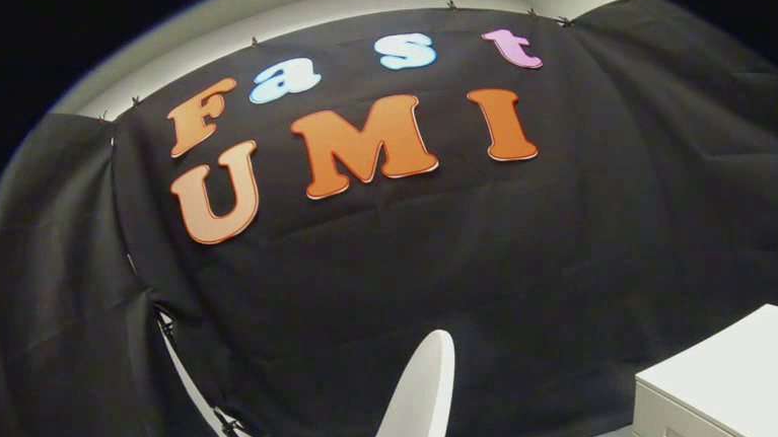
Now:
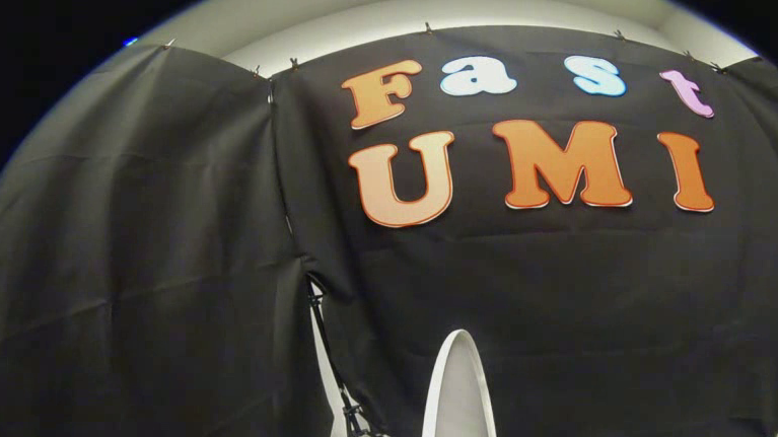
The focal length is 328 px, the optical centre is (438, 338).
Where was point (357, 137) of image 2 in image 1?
[177, 164]
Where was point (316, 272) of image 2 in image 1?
[162, 301]
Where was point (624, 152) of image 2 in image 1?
[426, 118]
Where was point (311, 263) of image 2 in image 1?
[155, 293]
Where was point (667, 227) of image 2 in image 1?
[483, 182]
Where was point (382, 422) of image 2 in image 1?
[263, 432]
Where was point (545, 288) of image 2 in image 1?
[362, 271]
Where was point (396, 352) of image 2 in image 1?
[250, 361]
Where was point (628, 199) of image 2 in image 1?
[433, 163]
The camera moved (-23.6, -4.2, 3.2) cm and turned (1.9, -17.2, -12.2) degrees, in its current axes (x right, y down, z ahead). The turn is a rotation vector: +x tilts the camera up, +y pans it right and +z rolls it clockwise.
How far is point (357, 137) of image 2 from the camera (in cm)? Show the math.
In image 1: (177, 164)
Lens distortion: too large to triangulate
Depth ≈ 92.7 cm
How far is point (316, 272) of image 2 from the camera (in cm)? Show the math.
In image 1: (162, 301)
Lens distortion: too large to triangulate
Depth ≈ 116.5 cm
